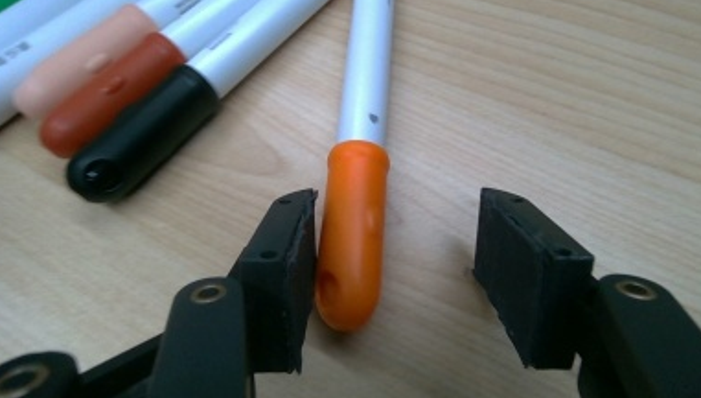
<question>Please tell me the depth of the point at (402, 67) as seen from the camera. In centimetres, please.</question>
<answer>About 14.2 cm from the camera.</answer>
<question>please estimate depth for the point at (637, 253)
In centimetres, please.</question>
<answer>It's roughly 11.1 cm from the lens.</answer>
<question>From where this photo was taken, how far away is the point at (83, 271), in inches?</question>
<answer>Somewhere near 4.4 in.</answer>
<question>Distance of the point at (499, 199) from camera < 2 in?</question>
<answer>No.</answer>
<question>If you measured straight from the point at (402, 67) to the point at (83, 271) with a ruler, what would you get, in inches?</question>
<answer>Around 4.6 in, point to point.</answer>
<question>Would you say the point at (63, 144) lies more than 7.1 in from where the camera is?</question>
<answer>No.</answer>
